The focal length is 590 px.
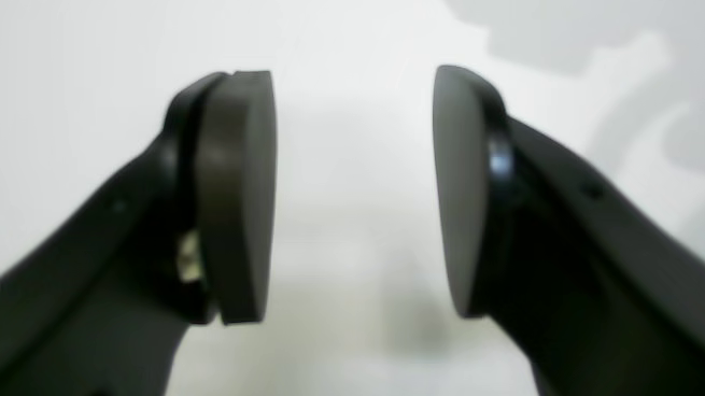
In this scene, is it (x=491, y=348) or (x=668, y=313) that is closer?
(x=668, y=313)

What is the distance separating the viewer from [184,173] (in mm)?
86

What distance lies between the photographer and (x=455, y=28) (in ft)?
0.620

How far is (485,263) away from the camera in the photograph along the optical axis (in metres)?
0.088

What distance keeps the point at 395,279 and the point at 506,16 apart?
10.5 cm

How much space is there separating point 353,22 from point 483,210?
5.28 inches

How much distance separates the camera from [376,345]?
0.245 meters

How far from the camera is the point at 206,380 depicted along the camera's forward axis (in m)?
0.288

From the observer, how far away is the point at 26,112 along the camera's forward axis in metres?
0.268

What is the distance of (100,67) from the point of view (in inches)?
9.63

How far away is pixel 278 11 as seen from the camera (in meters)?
0.208

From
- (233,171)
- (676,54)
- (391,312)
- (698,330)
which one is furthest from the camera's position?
(391,312)

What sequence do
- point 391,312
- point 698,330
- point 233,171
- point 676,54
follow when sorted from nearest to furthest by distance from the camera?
point 698,330 < point 233,171 < point 676,54 < point 391,312

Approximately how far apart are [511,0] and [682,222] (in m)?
0.087

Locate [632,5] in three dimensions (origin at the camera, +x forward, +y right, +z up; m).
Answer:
(0.169, 0.082, 0.056)

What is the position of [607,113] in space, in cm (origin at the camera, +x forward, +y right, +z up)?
(18.3, 7.9, 2.7)

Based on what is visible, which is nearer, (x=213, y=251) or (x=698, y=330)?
(x=698, y=330)

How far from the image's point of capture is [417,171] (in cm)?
21.0

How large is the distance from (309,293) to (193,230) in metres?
0.162

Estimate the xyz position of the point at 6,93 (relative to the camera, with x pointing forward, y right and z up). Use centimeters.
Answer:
(26.8, -16.1, 4.9)

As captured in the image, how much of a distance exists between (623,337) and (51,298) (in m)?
0.062

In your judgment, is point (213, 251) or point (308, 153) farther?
point (308, 153)

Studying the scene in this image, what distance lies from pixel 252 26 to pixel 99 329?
0.164 meters
